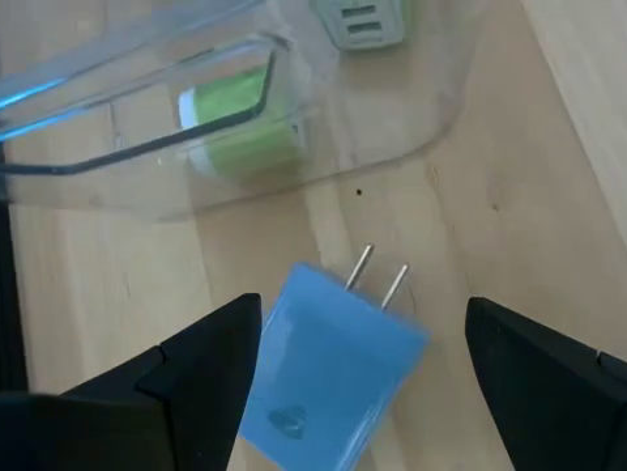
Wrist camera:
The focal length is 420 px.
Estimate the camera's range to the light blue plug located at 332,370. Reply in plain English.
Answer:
From the viewpoint of this photo, the light blue plug located at 332,370 is 4.9 in away.
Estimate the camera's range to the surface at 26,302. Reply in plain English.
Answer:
From the viewpoint of this photo, the surface at 26,302 is 7.6 in away.
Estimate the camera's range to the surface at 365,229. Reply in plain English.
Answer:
From the viewpoint of this photo, the surface at 365,229 is 5.9 in away.
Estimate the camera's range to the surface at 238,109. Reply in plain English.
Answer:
From the viewpoint of this photo, the surface at 238,109 is 5.4 in away.
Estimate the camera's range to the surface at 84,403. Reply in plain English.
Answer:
From the viewpoint of this photo, the surface at 84,403 is 1.7 in away.
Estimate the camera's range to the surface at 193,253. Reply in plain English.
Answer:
From the viewpoint of this photo, the surface at 193,253 is 6.7 in away.
